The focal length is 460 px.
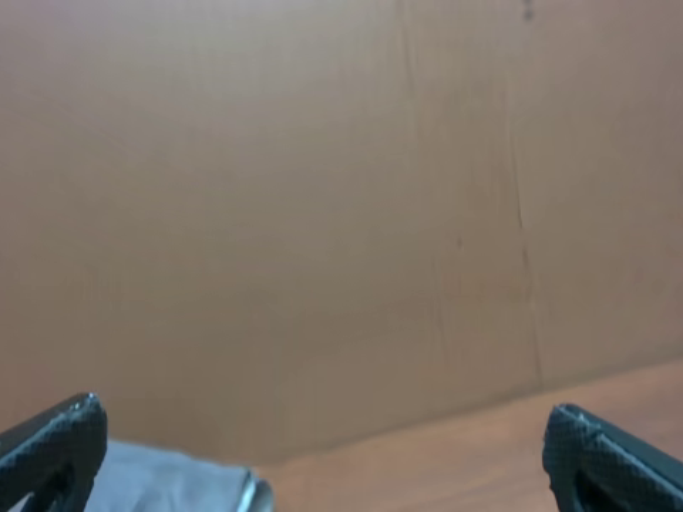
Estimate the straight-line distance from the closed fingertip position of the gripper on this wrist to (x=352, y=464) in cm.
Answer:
57.5

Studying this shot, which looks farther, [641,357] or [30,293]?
[641,357]

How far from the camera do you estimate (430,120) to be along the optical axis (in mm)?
628

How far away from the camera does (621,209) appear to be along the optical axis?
2.295ft

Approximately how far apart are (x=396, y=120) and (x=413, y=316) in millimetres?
273

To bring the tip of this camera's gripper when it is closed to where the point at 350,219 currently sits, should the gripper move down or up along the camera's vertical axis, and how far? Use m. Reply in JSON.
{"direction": "up", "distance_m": 0.083}

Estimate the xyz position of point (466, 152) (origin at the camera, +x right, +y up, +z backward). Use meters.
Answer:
(0.172, 0.143, -0.644)

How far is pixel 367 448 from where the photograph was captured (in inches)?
25.36

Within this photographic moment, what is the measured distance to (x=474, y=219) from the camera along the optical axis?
66.1 centimetres

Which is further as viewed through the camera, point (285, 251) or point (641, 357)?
point (641, 357)

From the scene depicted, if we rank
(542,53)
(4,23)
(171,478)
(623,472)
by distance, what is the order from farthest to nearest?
(542,53) → (4,23) → (171,478) → (623,472)

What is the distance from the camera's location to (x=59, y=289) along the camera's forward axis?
57.6 cm

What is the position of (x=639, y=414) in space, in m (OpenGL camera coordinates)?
(0.387, -0.206, -0.605)

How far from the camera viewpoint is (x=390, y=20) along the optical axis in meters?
0.598

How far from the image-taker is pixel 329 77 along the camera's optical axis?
0.595 metres

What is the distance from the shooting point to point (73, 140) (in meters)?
0.552

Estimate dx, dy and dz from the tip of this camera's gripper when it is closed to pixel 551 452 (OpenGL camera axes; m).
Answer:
(0.047, -0.007, 0.000)

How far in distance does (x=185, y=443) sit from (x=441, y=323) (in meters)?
0.400

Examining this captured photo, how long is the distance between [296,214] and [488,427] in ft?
1.295

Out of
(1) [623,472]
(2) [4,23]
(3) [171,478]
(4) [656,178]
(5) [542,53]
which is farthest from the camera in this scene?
(4) [656,178]

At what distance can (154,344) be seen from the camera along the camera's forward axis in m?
0.609

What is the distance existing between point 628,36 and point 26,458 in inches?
32.21

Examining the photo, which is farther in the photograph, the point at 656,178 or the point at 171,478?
the point at 656,178

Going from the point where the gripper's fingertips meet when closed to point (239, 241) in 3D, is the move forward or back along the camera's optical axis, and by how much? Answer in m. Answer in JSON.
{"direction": "forward", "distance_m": 0.512}

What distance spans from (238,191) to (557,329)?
1.688 ft

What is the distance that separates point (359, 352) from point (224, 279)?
8.47 inches

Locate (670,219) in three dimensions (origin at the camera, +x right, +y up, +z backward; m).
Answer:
(0.504, 0.056, -0.716)
